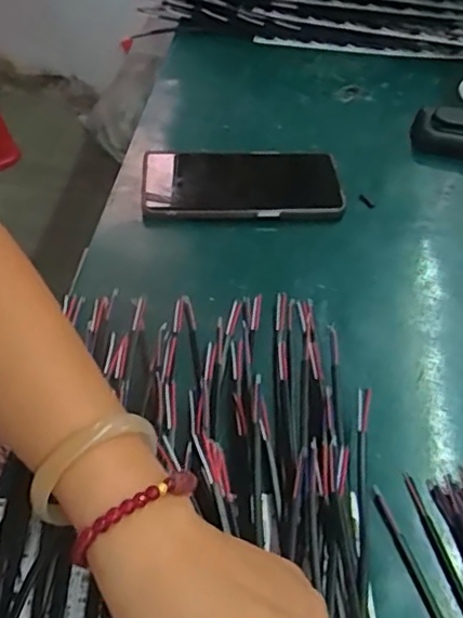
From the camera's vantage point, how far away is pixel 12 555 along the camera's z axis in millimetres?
339

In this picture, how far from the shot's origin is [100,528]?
0.827 feet

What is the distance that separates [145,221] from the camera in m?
0.493

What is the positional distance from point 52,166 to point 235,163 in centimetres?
123.4

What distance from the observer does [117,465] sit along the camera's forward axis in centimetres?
27.2

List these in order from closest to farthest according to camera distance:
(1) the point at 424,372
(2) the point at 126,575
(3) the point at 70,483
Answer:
(2) the point at 126,575 < (3) the point at 70,483 < (1) the point at 424,372

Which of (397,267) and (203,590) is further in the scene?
(397,267)

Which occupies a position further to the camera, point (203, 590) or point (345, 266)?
point (345, 266)

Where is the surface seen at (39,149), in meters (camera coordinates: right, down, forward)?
(-0.506, -0.421, 1.647)

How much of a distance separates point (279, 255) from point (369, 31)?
1.056 ft

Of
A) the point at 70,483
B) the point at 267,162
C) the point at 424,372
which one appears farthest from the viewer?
the point at 267,162

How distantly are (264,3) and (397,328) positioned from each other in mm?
413

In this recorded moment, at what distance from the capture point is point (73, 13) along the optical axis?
157.8 centimetres

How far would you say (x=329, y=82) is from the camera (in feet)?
2.049

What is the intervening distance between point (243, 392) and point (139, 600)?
151 mm

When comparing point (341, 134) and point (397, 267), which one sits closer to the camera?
point (397, 267)

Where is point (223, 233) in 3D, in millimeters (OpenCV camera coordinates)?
(-6, -60, 493)

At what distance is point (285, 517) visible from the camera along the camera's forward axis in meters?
0.355

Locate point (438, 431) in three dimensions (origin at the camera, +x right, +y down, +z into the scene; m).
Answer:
(0.128, 0.075, 0.388)

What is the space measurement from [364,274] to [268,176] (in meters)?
0.118

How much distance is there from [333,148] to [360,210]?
0.077 m

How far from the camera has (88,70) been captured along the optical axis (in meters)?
1.676

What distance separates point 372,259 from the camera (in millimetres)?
477
